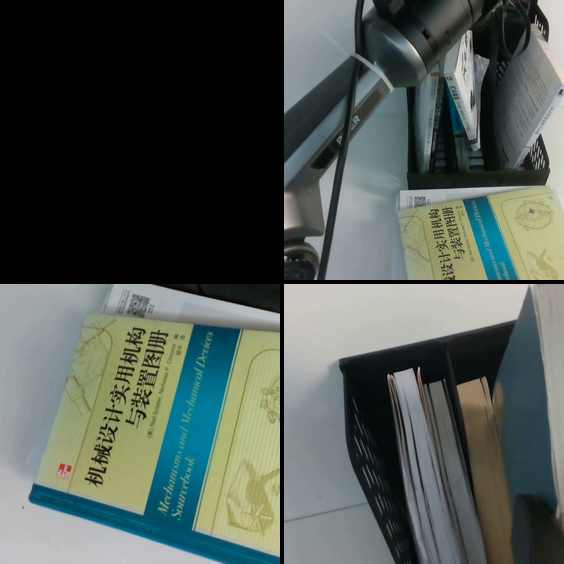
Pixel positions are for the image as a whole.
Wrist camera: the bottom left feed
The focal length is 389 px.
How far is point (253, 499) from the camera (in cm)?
30.4
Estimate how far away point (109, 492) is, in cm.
33.7
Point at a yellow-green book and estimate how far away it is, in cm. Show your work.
Location: (174, 429)
Endpoints: (192, 551), (215, 326)
Span in the image = √((215 - 192)² + (551 - 326)²) = 226 px
Actual span ≈ 19.3 cm
Distance = focal length × actual span / span in the image = 389 × 19.3 / 226 = 33.2 cm
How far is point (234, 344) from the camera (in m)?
0.34
